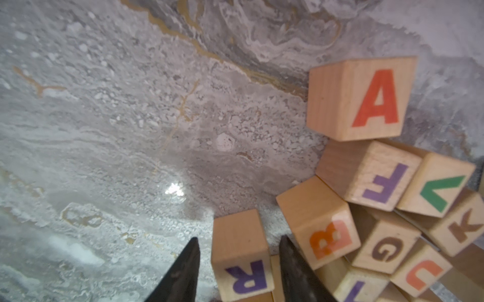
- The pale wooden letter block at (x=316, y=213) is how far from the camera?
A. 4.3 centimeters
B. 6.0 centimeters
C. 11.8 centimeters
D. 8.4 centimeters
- D
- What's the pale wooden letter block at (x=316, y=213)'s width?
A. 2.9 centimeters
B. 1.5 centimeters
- A
